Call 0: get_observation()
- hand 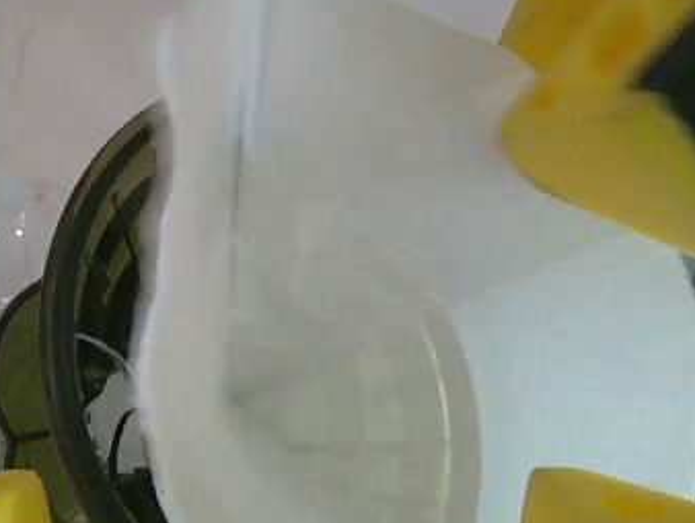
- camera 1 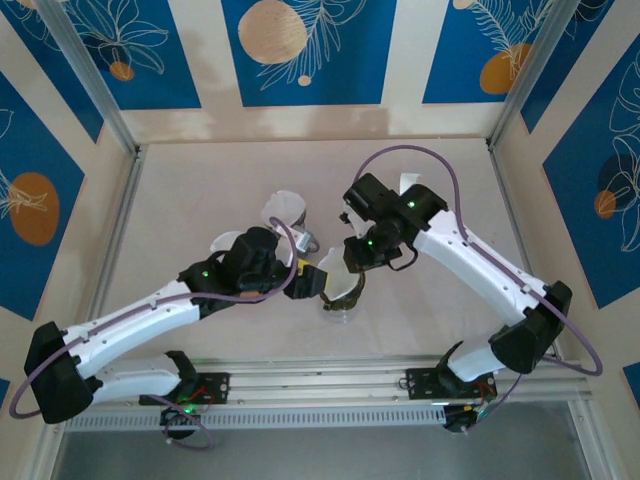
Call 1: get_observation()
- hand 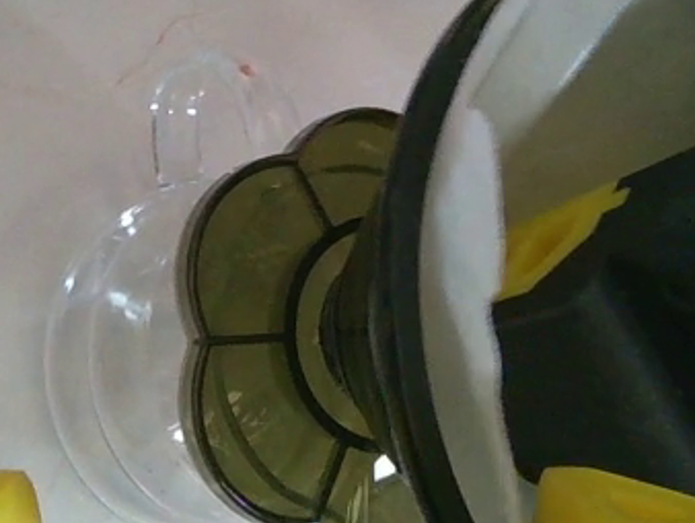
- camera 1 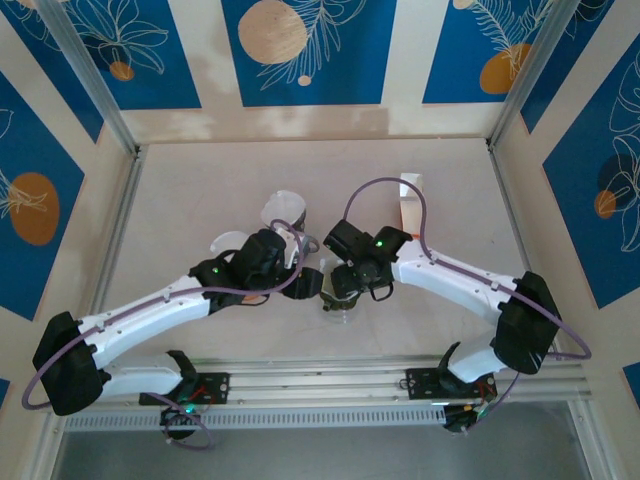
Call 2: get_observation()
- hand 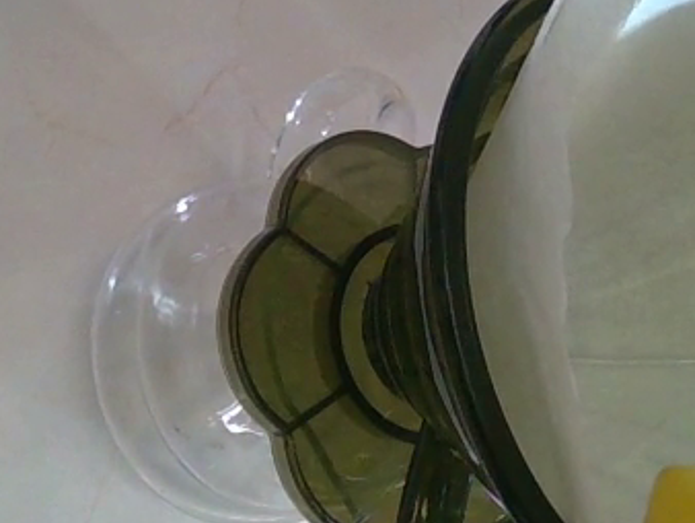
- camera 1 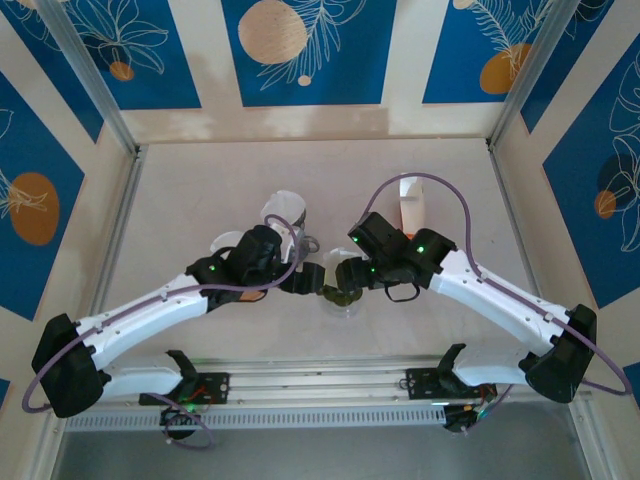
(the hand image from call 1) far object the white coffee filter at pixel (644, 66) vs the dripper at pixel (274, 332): The dripper.
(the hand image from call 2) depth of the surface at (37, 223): 24.2 centimetres.
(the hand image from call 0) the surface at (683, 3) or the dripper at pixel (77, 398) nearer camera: The surface at (683, 3).
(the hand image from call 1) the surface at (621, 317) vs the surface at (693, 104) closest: The surface at (621, 317).
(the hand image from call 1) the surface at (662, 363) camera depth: 10.5 centimetres.
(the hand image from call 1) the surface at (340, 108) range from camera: 30.4 centimetres.
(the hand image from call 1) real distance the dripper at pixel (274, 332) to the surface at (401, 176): 7.3 centimetres.
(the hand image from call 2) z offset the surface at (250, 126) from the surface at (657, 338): 12.2 centimetres.
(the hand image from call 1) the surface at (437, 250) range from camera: 9.1 centimetres.
